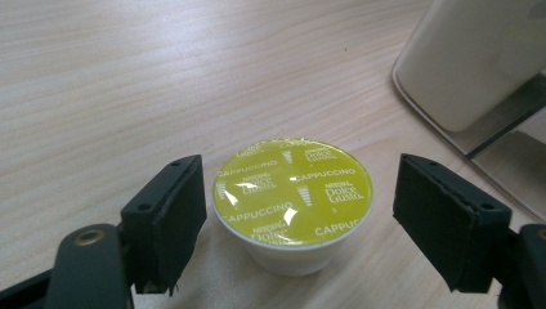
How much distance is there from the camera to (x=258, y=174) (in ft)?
0.317

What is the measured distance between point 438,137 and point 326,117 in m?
0.072

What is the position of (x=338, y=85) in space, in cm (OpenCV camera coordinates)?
(4.2, -4.4, 18.0)

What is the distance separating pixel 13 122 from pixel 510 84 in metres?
0.234

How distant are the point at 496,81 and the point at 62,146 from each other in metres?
0.208

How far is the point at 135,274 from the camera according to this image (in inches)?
2.51

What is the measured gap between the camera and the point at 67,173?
0.387 feet

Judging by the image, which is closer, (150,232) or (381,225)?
(150,232)

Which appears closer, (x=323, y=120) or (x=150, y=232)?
(x=150, y=232)

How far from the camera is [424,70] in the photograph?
16.2cm

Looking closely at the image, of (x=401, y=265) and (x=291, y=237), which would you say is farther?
(x=401, y=265)

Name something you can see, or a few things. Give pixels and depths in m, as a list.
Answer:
- capsule [294,193]: 0.089 m
- table [129,77]: 0.152 m

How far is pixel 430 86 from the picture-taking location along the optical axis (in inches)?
6.41

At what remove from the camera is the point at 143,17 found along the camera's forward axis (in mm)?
183

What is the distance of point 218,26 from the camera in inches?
7.53

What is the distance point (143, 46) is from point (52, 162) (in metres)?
0.085

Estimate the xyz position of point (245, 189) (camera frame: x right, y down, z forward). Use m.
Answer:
(-0.009, 0.011, 0.091)

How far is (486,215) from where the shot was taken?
62 mm
